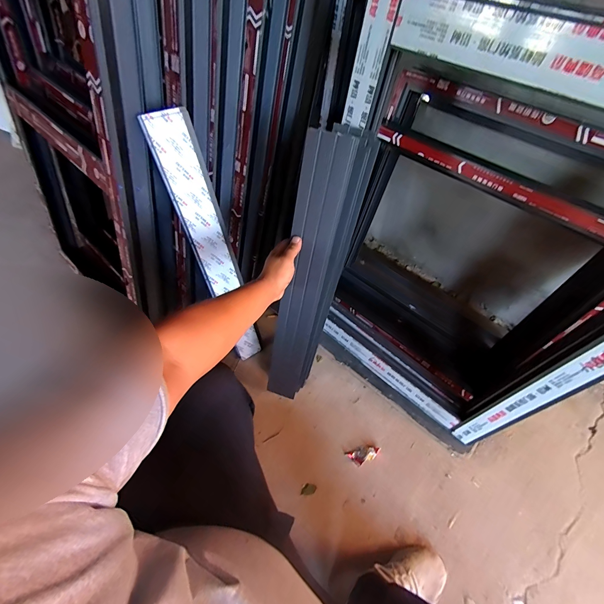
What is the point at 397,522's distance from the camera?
0.796m

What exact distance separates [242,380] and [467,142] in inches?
37.93

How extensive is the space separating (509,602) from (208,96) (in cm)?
140.3

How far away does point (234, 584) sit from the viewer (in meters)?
0.296

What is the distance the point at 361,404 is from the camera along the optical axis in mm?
959

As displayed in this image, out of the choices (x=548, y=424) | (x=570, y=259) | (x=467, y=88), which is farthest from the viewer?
(x=548, y=424)

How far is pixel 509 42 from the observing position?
404 mm

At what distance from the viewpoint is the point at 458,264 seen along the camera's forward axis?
42.02 inches

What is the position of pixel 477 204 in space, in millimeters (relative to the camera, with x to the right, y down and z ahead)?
(541, -300, 896)

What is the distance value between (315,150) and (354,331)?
0.635 metres

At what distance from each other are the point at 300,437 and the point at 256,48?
1.011 meters

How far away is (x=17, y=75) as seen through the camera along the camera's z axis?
0.921 m

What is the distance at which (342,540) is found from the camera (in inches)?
30.76

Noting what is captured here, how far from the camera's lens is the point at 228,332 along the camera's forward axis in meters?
0.487

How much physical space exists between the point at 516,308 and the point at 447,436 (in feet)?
1.647

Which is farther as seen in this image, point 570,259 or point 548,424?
point 548,424

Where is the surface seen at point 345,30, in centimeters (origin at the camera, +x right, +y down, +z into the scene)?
(11.3, -70.3, 75.1)

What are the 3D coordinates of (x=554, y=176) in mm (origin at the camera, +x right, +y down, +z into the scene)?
(587, -291, 676)

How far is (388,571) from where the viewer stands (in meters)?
0.679

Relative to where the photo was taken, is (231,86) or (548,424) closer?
(231,86)

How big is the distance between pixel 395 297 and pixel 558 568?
0.845 metres

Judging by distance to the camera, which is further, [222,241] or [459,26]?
[222,241]

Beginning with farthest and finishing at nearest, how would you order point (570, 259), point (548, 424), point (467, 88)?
point (548, 424), point (570, 259), point (467, 88)
